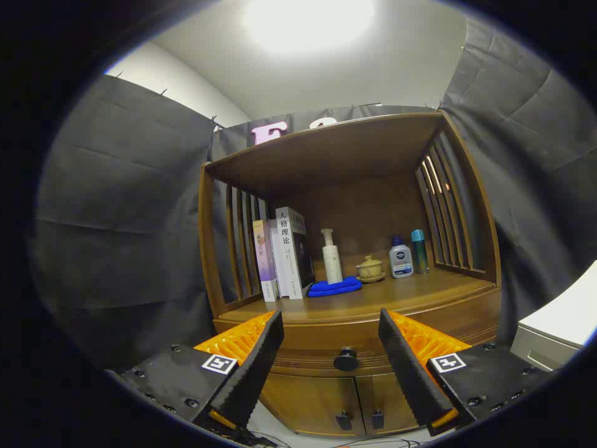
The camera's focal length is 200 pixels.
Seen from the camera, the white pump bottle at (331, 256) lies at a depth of 54.2 centimetres.
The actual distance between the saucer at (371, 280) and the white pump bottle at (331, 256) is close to 13.4 centimetres.
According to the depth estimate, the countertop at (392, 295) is 33.2 centimetres from the camera.
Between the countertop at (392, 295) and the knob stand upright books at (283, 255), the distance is 28.1 centimetres.
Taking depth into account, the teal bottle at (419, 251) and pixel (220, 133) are 141.2 centimetres apart.
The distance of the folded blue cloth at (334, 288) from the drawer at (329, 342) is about 20.8 centimetres.
